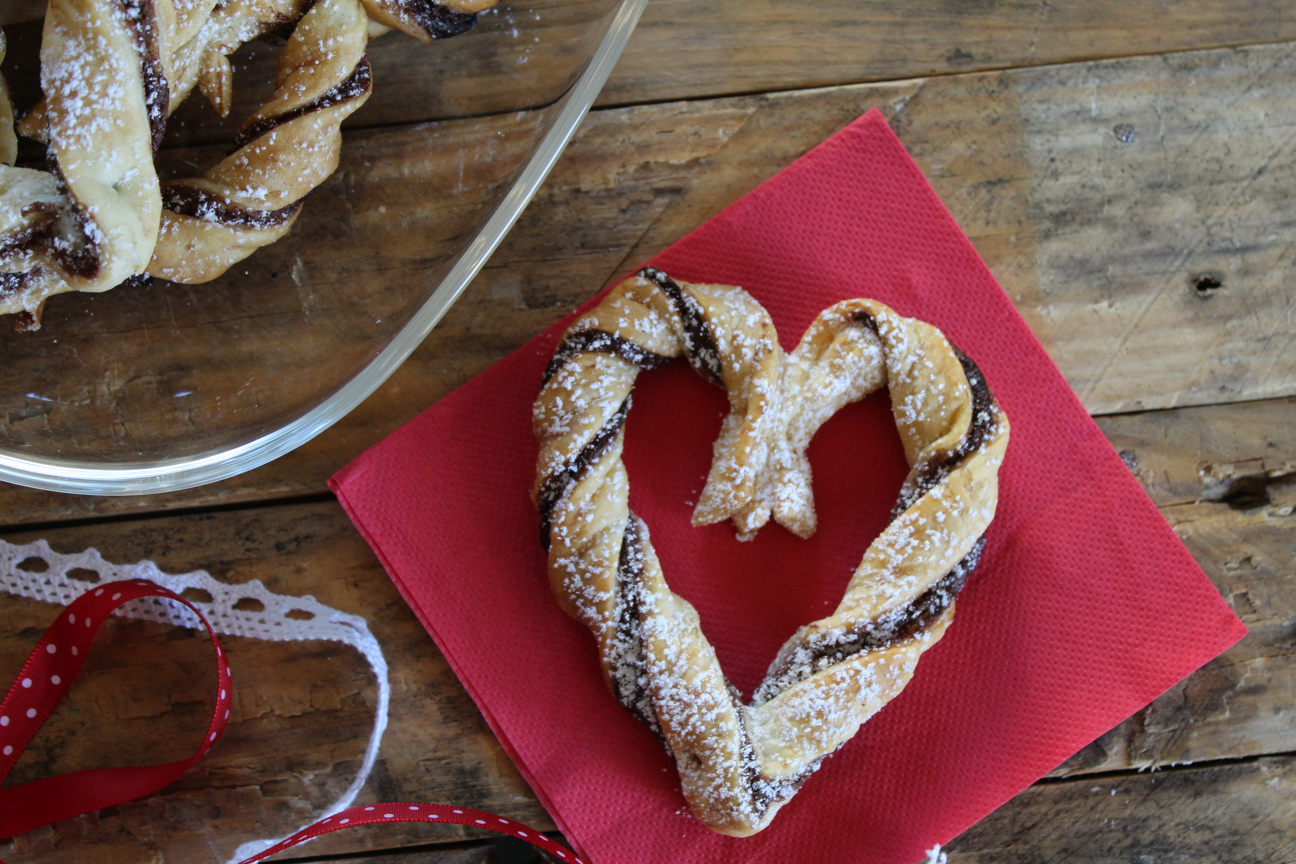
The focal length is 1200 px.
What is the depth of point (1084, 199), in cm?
33.3
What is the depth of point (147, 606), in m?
0.323
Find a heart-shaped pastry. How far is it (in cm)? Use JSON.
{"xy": [754, 492], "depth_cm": 31.2}
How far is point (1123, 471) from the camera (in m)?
0.321
